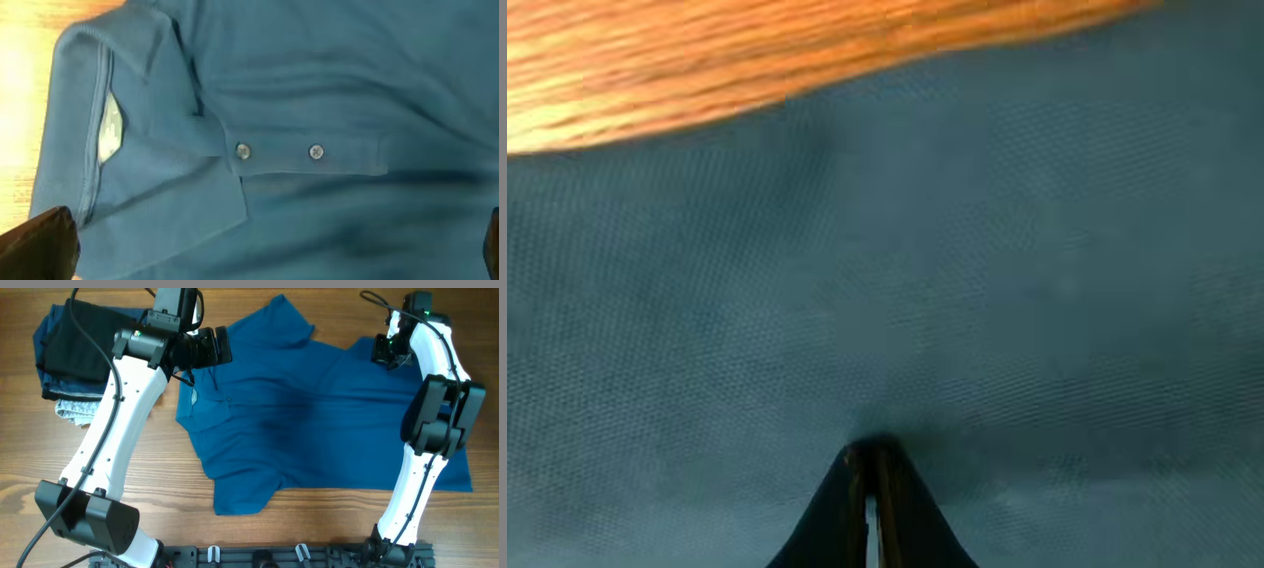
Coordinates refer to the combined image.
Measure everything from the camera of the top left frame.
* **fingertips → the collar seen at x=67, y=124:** 24.9 centimeters
